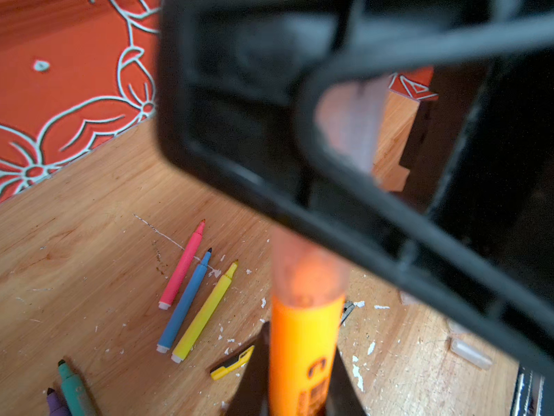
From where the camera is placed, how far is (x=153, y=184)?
0.42 meters

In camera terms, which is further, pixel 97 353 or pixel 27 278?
pixel 27 278

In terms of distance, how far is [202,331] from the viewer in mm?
295

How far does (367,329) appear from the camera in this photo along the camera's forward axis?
284mm

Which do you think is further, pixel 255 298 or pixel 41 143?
pixel 41 143

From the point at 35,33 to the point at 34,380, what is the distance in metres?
0.45

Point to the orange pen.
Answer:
[304, 342]

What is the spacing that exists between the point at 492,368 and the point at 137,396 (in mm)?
394

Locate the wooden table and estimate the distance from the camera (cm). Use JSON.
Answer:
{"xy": [59, 288], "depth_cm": 33.4}

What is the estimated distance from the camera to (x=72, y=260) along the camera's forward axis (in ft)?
1.16

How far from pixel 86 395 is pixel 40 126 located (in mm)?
414

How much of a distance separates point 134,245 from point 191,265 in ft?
0.32

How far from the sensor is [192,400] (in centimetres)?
26.1

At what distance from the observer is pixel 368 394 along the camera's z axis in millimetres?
252

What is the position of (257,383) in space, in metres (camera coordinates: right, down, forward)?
(-0.005, 0.046, 0.067)

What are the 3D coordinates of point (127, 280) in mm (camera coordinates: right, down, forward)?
(-204, 93, 333)

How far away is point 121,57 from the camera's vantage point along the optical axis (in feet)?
1.51

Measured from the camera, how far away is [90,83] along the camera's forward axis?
1.463ft

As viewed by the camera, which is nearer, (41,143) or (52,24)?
(52,24)
